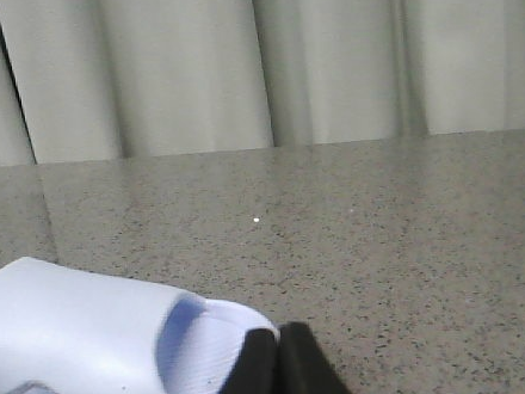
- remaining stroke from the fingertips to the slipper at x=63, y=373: 8 centimeters
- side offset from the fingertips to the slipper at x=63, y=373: 8 centimeters left
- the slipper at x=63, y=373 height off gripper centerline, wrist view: 6 centimeters down
